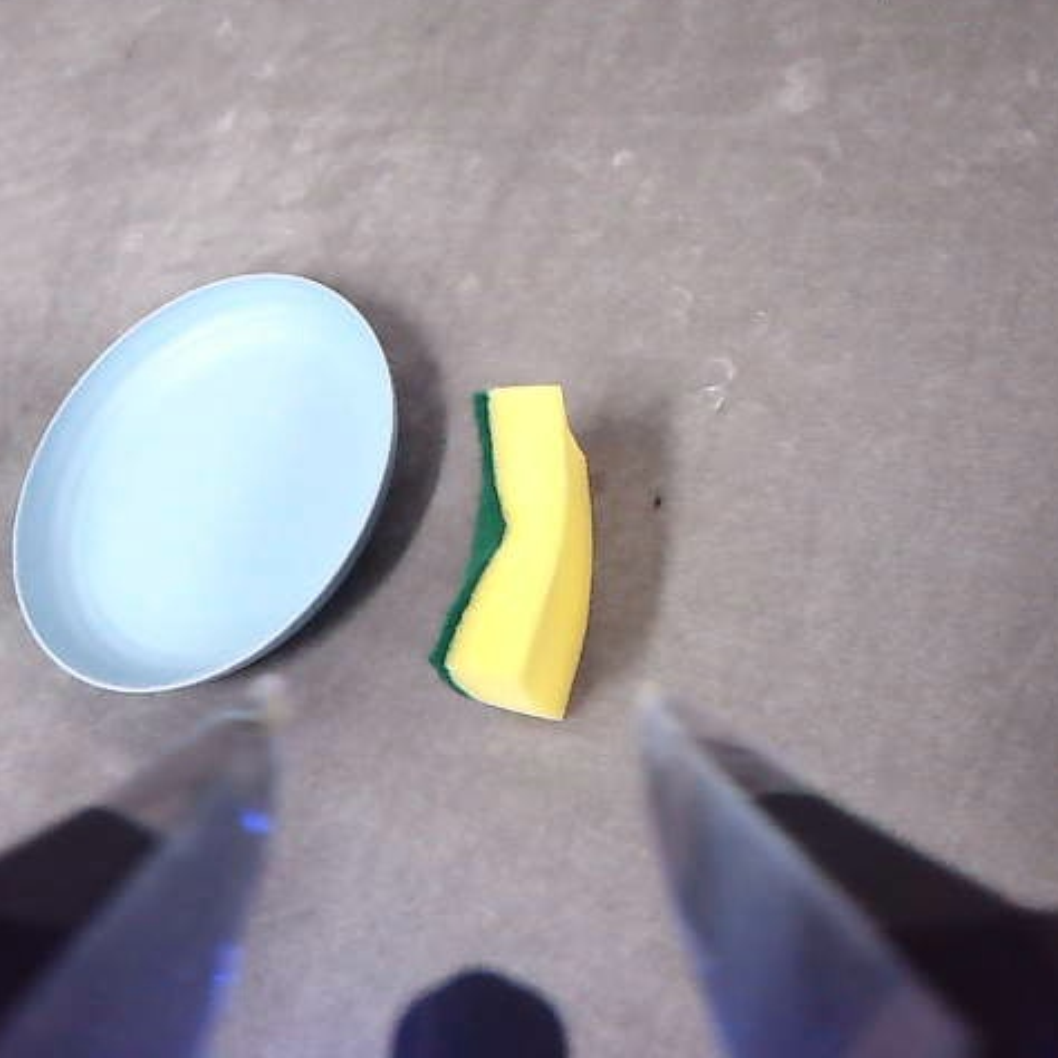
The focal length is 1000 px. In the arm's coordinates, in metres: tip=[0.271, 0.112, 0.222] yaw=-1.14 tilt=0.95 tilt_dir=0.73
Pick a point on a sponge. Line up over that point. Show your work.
Sponge: at (514, 635)
Going straight down, the gripper lands at: (723, 933)
Gap right in the image ≈ -0.043 m
Gap up in the image ≈ 0.078 m
Image right, in the arm's axes = (cos(yaw), sin(yaw)) = (cos(-1.14), sin(-1.14)) = (0.418, -0.909)
Image up, in the arm's axes = (-sin(yaw), cos(yaw)) = (0.909, 0.418)
Move = gap right × image right + gap up × image up = -0.043 × (0.418, -0.909) + 0.078 × (0.909, 0.418) = (0.053, 0.072) m
New position = tip + move = (0.271, 0.112) + (0.053, 0.072) = (0.324, 0.184) m
Distance to move = √(0.053² + 0.072²) = 0.089 m
Already lined up (within 0.02 m)? 0.089 ≥ 0.02, so no
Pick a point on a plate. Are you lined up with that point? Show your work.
Plate: at (206, 483)
Going straight down, the gripper lands at: (723, 933)
Gap right in the image ≈ -0.211 m
Gap up in the image ≈ 0.200 m
Image right, in the arm's axes = (cos(yaw), sin(yaw)) = (cos(-1.14), sin(-1.14)) = (0.418, -0.909)
Image up, in the arm's axes = (-sin(yaw), cos(yaw)) = (0.909, 0.418)
Move = gap right × image right + gap up × image up = -0.211 × (0.418, -0.909) + 0.200 × (0.909, 0.418) = (0.094, 0.275) m
New position = tip + move = (0.271, 0.112) + (0.094, 0.275) = (0.365, 0.387) m
Distance to move = √(0.094² + 0.275²) = 0.291 m
Lined up (within 0.02 m)? 0.291 ≥ 0.02, so no
